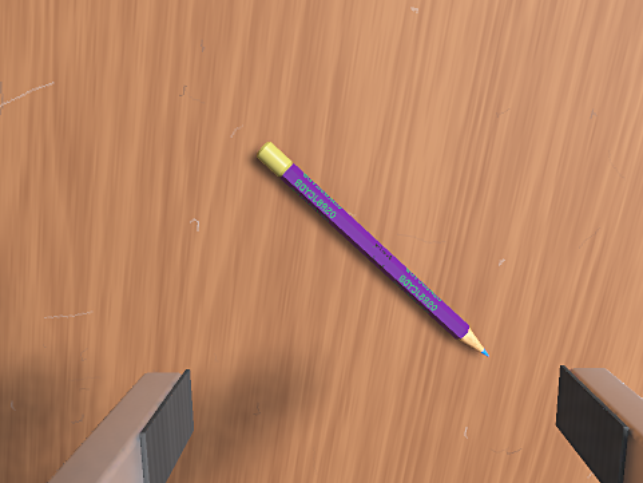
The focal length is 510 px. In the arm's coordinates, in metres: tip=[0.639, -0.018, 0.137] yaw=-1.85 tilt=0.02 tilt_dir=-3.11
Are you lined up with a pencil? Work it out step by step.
Pencil: pixel (366, 244)
Spot straight below the gripper: (358, 279)
Gap right in the image ≈ 0.003 m
Gap up in the image ≈ 0.018 m
Image right, in the arm's axes = (cos(yaw), sin(yaw)) = (cos(-1.85), sin(-1.85)) = (-0.276, -0.961)
Image up, in the arm's axes = (-sin(yaw), cos(yaw)) = (0.961, -0.276)
Move = gap right · image right + gap up · image up = 0.003 · (-0.276, -0.961) + 0.018 · (0.961, -0.276) = (0.016, -0.008) m
Goal = tip + move = (0.639, -0.018) + (0.016, -0.008) = (0.655, -0.026) m
Length of the move = √(0.016² + (-0.008)²) = 0.018 m
Lined up (within 0.02 m)? 0.018 < 0.02, so yes
